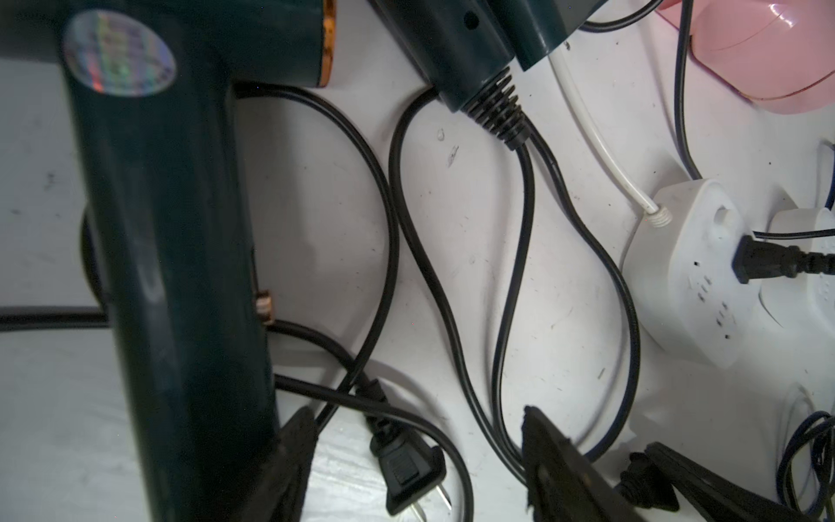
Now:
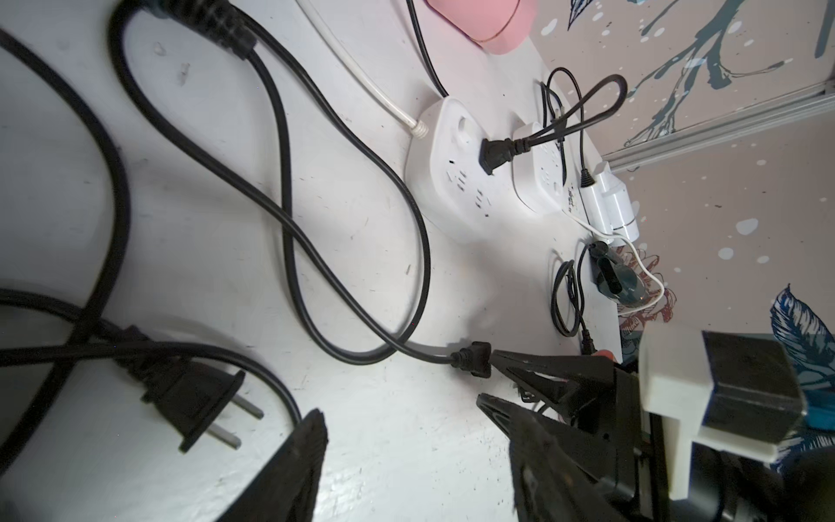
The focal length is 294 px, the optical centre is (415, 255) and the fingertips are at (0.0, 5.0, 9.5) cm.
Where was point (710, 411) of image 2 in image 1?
out of view
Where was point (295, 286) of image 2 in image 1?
[499, 369]
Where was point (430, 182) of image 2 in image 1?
[663, 286]
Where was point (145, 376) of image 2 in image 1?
[378, 431]
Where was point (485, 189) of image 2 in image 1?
[732, 302]
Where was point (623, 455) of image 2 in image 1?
out of view
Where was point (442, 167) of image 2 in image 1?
[683, 269]
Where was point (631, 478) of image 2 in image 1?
out of view
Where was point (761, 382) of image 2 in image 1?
out of view
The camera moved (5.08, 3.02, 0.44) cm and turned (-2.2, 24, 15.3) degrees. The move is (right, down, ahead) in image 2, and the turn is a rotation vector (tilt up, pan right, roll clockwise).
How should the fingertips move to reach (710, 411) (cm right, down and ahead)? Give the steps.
In image 1: out of view, so can't triangulate
Estimated depth ~ 11.8 cm
Right of the camera ~ 11.9 cm
Down from the camera ~ 5.9 cm
Offset = (right, down, depth) - fingertips = (11.9, 5.9, 11.8) - (0.0, 5.0, 9.5) = (11.9, 0.9, 2.3) cm
Between the fingers? no
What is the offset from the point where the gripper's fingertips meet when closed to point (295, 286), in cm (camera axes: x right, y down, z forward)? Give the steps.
In image 1: (499, 369)
Lens distortion: small
Corrected for the turn = (499, 369) rotated by (2.2, -24, -15.3) degrees = (399, 343)
Parallax in x = 399 - 295 = 104 px
Pixels from centre = 399 - 415 = -16 px
Depth = (focal length * move right - pixels from centre * move ahead) / parallax = (294 * 5.08 - (-16) * 0.44) / 104 = (1493.52 - (-7.04)) / 104 = 1500.56 / 104 = 14.4 cm
Right of the camera = (x - centre x) * depth / focal length = (295 - 415) * 14.4 / 294 = -5.9 cm
Down from the camera = (y - centre y) * depth / focal length = (286 - 255) * 14.4 / 294 = 1.5 cm
Offset = (right, down, depth) - fingertips = (-5.9, 1.5, 14.4) - (0.0, 5.0, 9.5) = (-5.9, -3.5, 4.9) cm
Between the fingers? no
